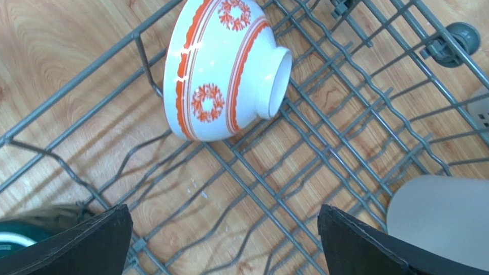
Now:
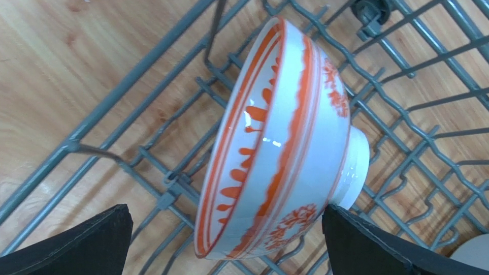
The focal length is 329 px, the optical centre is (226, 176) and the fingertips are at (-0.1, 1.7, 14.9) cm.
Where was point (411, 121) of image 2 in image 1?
[372, 84]
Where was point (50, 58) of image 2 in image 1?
[116, 14]
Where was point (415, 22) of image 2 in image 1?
[364, 0]
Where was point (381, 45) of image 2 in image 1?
[347, 22]
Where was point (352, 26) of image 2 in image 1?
[328, 9]
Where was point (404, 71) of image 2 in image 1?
[364, 42]
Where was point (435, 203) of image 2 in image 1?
[389, 149]
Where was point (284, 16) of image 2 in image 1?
[281, 1]
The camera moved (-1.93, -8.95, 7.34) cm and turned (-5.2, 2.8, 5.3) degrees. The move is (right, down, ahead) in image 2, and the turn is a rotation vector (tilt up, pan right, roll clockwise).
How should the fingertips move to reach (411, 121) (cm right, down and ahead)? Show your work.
In image 1: (372, 84)
Lens distortion: small
Without the rotation = (372, 84) rotated by (5.2, -2.8, -5.3) degrees = (347, 40)
Shift in y = 40 - 121 = -81 px
Pixels from centre = 40 - 176 = -136 px
Depth = (focal length × move down - pixels from centre × move ahead) / shift = (329 × (-8.95) - (-136) × 7.34) / (-81) = (-2944.55 - (-998.24)) / (-81) = -1946.31 / (-81) = 24.0 cm
Right of the camera ≈ 13.7 cm
Down from the camera ≈ -4.1 cm
Offset = (right, down, depth) - fingertips = (13.7, -4.1, 24.0) - (-0.1, 1.7, 14.9) = (13.8, -5.8, 9.1) cm
Is that point where the fingertips would close? no
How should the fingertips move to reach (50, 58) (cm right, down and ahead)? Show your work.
In image 1: (116, 14)
Lens distortion: small
Without the rotation = (116, 14) rotated by (5.2, -2.8, -5.3) degrees = (75, -16)
Shift in y = -16 - 58 = -74 px
Pixels from centre = -16 - 176 = -192 px
Depth = (focal length × move down - pixels from centre × move ahead) / shift = (329 × (-8.95) - (-192) × 7.34) / (-74) = (-2944.55 - (-1409.28)) / (-74) = -1535.27 / (-74) = 20.7 cm
Right of the camera ≈ -11.2 cm
Down from the camera ≈ -7.6 cm
Offset = (right, down, depth) - fingertips = (-11.2, -7.6, 20.7) - (-0.1, 1.7, 14.9) = (-11.1, -9.3, 5.8) cm
Is that point where the fingertips would close? no
